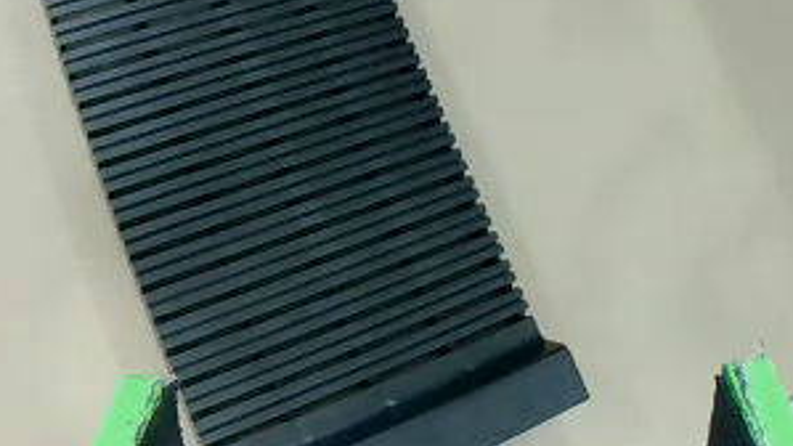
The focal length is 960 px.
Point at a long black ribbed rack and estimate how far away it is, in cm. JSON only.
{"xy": [356, 346], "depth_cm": 45.1}
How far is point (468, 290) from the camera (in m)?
0.477
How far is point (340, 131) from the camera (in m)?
0.483
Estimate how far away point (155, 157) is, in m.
0.448
